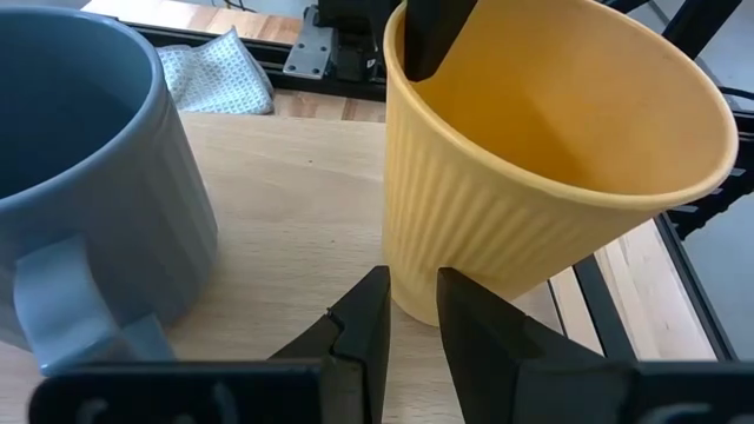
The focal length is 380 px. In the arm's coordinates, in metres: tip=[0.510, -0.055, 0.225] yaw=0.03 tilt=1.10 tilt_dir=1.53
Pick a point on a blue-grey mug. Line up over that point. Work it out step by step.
Blue-grey mug: pixel (83, 177)
Going straight down, the gripper lands at: (415, 282)
Offset right in the image ≈ -0.078 m
Offset up in the image ≈ 0.001 m
Image right, in the arm's axes = (cos(yaw), sin(yaw)) = (cos(0.03), sin(0.03)) = (1.000, 0.030)
Image up, in the arm's axes = (-sin(yaw), cos(yaw)) = (-0.030, 1.000)
Move = offset right × image right + offset up × image up = -0.078 × (1.000, 0.030) + 0.001 × (-0.030, 1.000) = (-0.078, -0.001) m
Goal = tip + move = (0.510, -0.055) + (-0.078, -0.001) = (0.432, -0.056) m
Length of the move = √((-0.078)² + (-0.001)²) = 0.078 m
Already lined up (within 0.02 m)? 0.078 ≥ 0.02, so no
